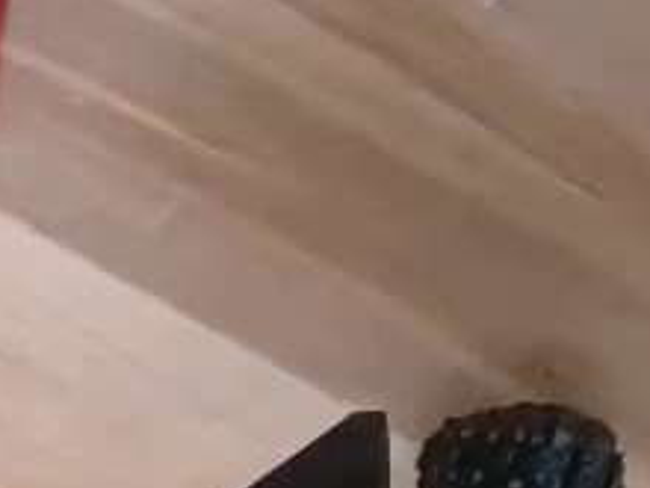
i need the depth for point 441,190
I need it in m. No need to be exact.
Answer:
about 0.12 m
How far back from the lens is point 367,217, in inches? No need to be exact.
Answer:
about 5 in
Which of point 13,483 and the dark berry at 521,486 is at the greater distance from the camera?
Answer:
point 13,483
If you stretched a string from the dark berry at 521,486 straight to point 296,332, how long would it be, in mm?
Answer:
about 37 mm
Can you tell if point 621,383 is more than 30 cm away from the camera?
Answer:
nope
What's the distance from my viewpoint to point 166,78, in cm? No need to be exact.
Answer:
about 12 cm
